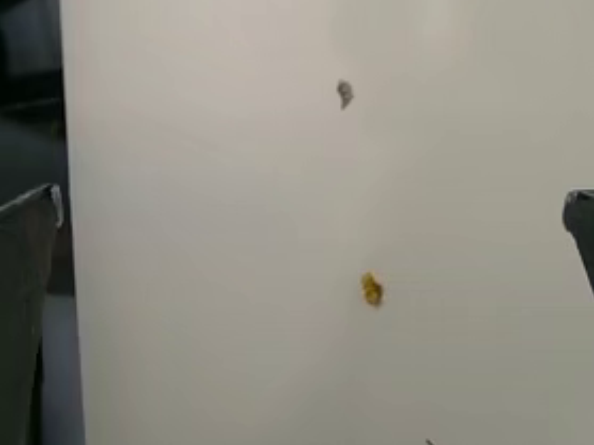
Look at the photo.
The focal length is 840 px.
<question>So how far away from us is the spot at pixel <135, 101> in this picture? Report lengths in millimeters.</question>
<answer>~253 mm.</answer>
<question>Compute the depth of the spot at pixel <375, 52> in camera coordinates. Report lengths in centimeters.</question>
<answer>~25.7 cm.</answer>
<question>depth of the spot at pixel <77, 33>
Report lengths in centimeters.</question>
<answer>~26.2 cm.</answer>
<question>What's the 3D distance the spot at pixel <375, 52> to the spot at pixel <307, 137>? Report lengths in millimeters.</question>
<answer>~36 mm.</answer>
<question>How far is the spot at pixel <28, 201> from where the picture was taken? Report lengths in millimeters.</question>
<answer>~97 mm.</answer>
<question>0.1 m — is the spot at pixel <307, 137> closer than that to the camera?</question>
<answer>No.</answer>
